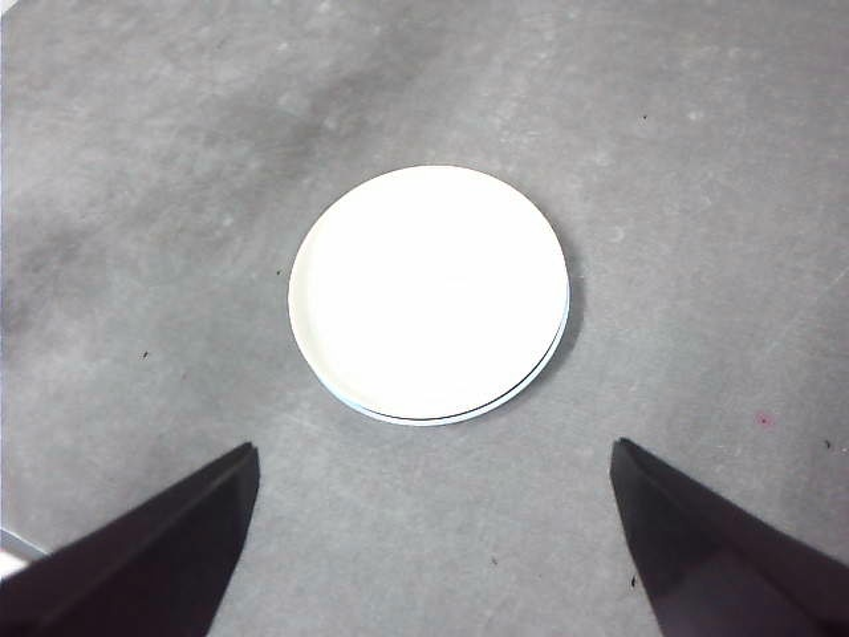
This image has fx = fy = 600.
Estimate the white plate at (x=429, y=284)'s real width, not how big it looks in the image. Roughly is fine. 21 centimeters.
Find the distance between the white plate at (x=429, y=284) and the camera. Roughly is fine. 46 centimeters.
